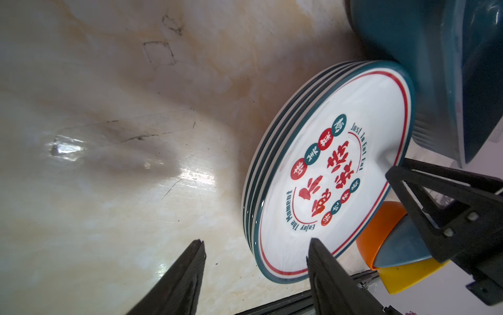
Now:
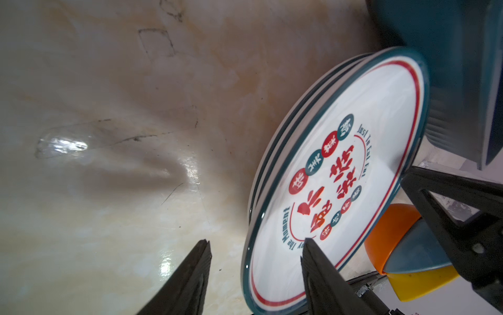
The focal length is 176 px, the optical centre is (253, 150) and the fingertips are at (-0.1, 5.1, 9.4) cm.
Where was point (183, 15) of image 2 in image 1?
[182, 29]
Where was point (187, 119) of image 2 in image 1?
[185, 120]
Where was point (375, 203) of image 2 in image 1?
[370, 198]
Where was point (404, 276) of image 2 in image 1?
[392, 269]
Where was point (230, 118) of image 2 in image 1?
[225, 120]
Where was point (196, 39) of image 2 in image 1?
[194, 50]
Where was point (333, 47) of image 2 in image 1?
[318, 55]
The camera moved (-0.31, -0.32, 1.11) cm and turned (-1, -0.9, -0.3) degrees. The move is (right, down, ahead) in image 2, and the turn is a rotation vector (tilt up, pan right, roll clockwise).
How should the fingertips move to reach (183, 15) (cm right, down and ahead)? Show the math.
Same point in image 1: (182, 29)
Lens distortion: small
Without the rotation = (182, 29) rotated by (1, 0.9, 0.3) degrees = (185, 25)
Shift in y = 25 − 15 = 10 px
Pixels from centre = 25 − 150 = -125 px
Depth = (focal length × move down − pixels from centre × move ahead) ÷ shift = (176 × (-0.32) − (-125) × 1.11) ÷ 10 = (-56.32 − (-138.75)) ÷ 10 = 82.43 ÷ 10 = 8.2 cm
Right of the camera ≈ -3.3 cm
Down from the camera ≈ -5.9 cm
From the fingertips = (right, down, depth) − fingertips = (-3.3, -5.9, 8.2) − (-0.1, 5.1, 9.4) = (-3.2, -11.0, -1.2) cm
Would closing now pinch that exact spot? no
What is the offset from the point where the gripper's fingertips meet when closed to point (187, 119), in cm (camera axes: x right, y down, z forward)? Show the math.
Same point in image 1: (185, 120)
Lens distortion: small
Without the rotation = (185, 120) rotated by (1, 0.9, 0.3) degrees = (188, 117)
Shift in y = 117 − 119 = -2 px, too small to triangulate
Estimated depth ≈ 9.9 cm
Right of the camera ≈ -3.8 cm
Down from the camera ≈ -1.6 cm
From the fingertips = (right, down, depth) − fingertips = (-3.8, -1.6, 9.9) − (-0.1, 5.1, 9.4) = (-3.7, -6.7, 0.5) cm
Would closing now pinch that exact spot? no
